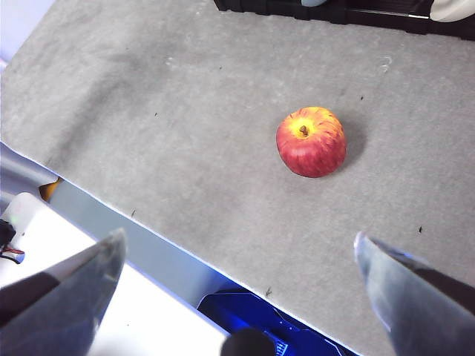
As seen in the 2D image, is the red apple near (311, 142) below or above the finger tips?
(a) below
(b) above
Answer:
b
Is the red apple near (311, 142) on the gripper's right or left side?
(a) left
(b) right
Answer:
b
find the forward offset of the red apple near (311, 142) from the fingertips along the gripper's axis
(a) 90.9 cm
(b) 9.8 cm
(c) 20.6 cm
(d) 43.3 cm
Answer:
c
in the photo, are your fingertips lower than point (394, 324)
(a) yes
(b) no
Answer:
b
